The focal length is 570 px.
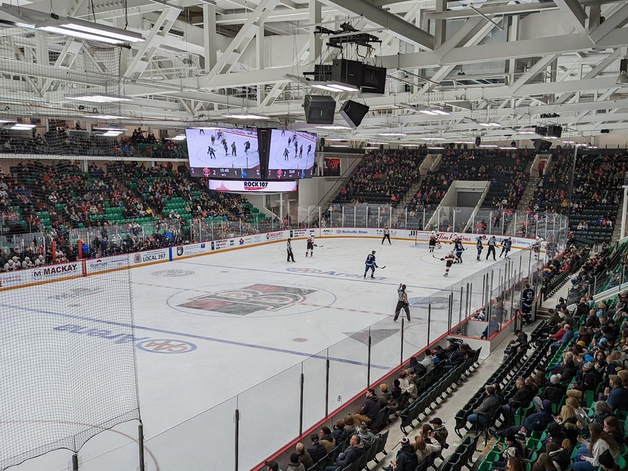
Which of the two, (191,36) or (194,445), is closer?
(194,445)

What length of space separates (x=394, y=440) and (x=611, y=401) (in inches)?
122

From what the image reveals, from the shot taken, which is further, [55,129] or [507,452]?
[55,129]

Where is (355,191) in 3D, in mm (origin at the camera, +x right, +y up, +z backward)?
(3077, 3216, -41800)

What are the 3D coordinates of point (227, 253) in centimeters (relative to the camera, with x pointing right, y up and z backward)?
(-402, -85, -2714)

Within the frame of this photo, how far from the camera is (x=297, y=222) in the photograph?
3364cm

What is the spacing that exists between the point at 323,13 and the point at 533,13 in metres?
4.42

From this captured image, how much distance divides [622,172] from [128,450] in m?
36.9

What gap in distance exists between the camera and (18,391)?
10190 millimetres

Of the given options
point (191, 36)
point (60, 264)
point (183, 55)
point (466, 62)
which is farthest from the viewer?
point (60, 264)

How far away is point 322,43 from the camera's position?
970 centimetres

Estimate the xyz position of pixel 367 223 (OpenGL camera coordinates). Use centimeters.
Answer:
(317, 71, -3369)

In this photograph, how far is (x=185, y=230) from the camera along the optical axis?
2570 cm

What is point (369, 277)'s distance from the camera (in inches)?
812

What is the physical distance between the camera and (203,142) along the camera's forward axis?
21162mm

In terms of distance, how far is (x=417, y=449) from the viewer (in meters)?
6.54

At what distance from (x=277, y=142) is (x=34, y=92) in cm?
877

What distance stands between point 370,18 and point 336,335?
8.17m

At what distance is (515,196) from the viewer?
36.5m

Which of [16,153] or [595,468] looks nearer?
[595,468]

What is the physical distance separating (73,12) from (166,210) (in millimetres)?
21874

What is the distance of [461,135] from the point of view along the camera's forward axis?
1192 inches

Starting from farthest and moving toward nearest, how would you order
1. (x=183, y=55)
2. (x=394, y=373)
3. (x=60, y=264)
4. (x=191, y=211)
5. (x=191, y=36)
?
(x=191, y=211) > (x=60, y=264) > (x=183, y=55) > (x=191, y=36) > (x=394, y=373)
